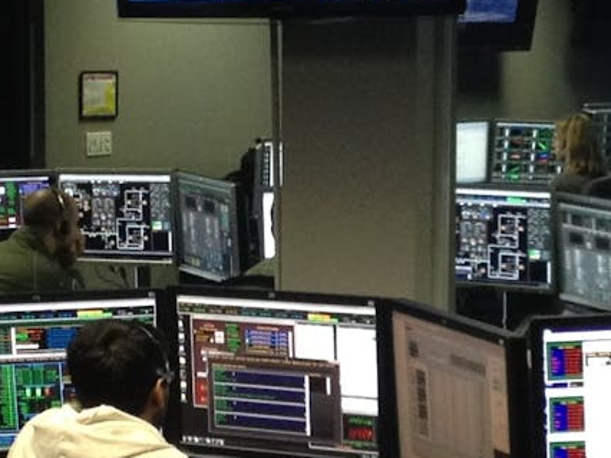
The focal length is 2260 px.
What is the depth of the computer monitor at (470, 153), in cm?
1047.7
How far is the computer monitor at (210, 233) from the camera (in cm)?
793.8
